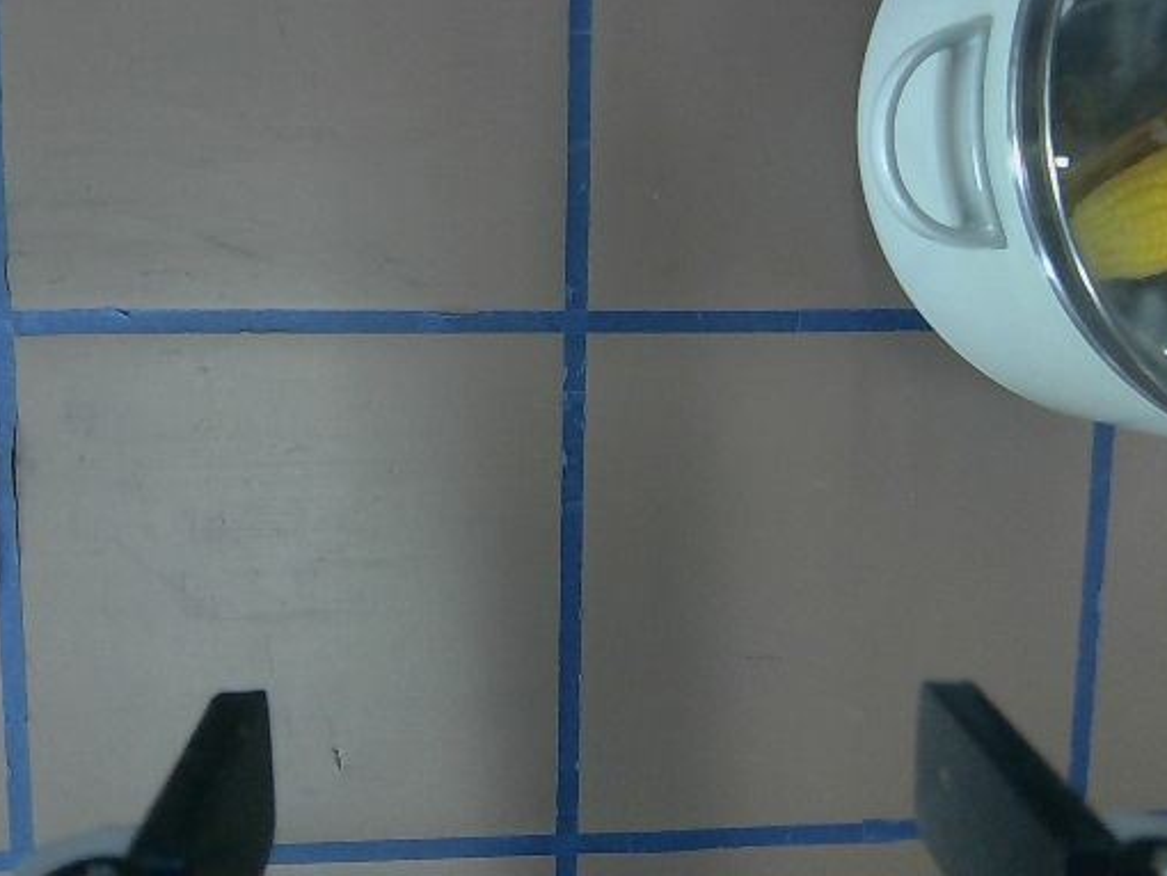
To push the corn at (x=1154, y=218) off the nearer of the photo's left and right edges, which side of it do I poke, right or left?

left

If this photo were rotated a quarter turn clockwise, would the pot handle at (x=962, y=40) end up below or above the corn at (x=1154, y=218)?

above

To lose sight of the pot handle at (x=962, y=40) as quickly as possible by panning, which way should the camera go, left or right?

left

